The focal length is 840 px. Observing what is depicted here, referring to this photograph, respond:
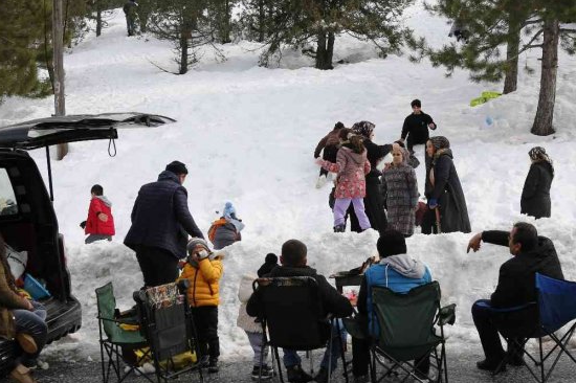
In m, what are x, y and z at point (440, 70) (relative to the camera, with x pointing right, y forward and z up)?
(5.25, 29.24, 4.16)

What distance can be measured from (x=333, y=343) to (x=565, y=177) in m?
11.8

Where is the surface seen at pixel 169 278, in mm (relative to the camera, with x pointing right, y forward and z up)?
(-1151, 8152, -848)

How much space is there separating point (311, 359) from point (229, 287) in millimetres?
2237

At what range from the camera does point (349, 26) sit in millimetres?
29964

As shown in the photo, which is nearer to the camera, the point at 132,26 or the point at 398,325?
the point at 398,325

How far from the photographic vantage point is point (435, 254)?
9.31 meters

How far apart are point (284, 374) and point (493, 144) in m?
13.7

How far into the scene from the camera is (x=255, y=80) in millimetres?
29875

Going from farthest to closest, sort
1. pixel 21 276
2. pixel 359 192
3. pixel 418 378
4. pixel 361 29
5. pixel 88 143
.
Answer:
pixel 361 29 > pixel 88 143 > pixel 359 192 > pixel 21 276 > pixel 418 378

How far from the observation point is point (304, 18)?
3122cm

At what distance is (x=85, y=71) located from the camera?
39325 millimetres

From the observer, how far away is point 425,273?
6688mm

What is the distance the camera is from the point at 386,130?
2226 cm

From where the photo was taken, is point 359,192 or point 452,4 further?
point 452,4

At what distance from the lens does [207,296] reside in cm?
734

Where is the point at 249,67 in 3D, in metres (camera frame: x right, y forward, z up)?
(-1.60, 35.44, 5.18)

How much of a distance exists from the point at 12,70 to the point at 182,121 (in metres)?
6.24

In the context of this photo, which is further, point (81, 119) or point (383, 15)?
point (383, 15)

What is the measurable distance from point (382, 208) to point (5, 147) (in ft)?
20.7

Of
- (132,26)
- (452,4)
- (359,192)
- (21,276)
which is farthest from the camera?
(132,26)

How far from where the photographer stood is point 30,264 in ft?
26.2

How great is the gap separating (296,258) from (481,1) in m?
14.1
